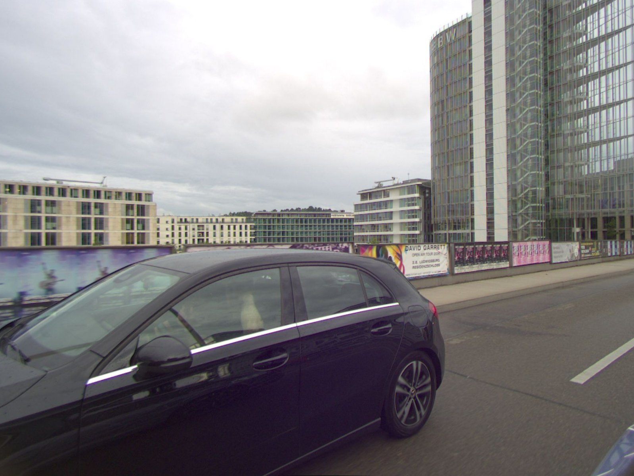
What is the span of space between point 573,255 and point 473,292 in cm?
1184

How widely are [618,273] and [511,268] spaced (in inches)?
221

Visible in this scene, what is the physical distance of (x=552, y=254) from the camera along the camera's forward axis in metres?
16.0

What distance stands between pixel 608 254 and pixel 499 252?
13.4 meters

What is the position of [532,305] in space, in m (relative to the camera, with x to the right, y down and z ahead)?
(5.09, 1.43, 8.46)

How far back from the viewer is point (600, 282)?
1216cm

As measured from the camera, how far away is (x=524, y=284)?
10902mm

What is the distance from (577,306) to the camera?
824cm

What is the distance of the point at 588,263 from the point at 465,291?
44.7 feet

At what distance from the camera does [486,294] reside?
29.7 ft

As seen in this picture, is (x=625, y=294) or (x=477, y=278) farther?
(x=477, y=278)

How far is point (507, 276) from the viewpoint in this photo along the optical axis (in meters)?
12.9

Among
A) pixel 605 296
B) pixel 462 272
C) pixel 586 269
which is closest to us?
pixel 605 296

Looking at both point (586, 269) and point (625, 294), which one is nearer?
point (625, 294)

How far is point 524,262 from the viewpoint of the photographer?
1417cm

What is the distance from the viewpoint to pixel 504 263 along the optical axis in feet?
43.1

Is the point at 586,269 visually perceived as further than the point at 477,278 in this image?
Yes

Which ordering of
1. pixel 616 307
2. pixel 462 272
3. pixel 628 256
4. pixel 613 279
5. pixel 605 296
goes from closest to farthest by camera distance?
pixel 616 307
pixel 605 296
pixel 462 272
pixel 613 279
pixel 628 256

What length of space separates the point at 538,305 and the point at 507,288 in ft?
5.17

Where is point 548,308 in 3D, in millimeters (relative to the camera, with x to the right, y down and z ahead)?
(5125, 1407, 7958)

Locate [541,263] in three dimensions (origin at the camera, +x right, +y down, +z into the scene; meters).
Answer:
(9.62, 0.98, 15.41)

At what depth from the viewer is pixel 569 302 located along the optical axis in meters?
8.84

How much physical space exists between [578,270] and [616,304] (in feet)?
25.0
